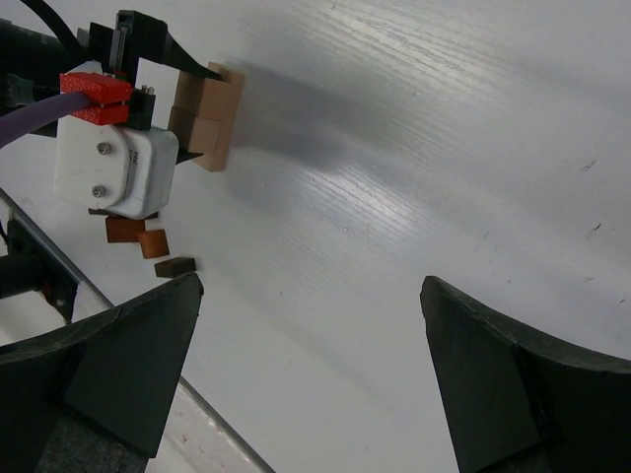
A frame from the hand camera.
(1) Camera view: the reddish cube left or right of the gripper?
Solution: left
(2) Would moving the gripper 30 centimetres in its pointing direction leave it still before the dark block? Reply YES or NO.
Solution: NO
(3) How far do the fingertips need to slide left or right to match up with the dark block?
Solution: 14.7 centimetres to the left
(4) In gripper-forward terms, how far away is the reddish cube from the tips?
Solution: 18.2 centimetres
